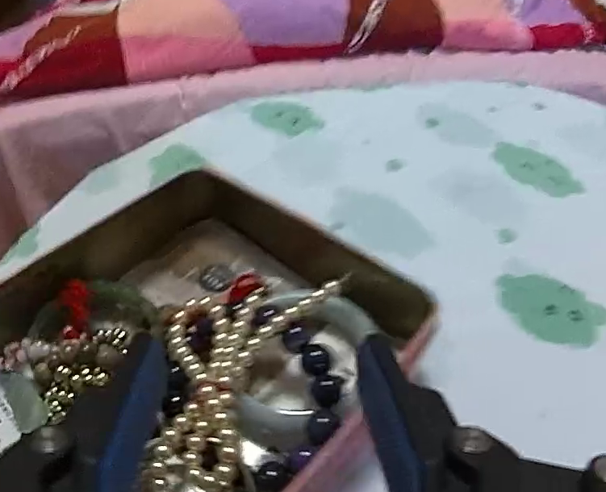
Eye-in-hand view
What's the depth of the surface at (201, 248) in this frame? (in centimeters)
26.8 centimeters

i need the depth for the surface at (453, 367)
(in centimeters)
22.0 centimeters

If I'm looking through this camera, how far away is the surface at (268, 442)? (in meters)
0.189 meters

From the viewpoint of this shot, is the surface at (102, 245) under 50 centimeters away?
Yes

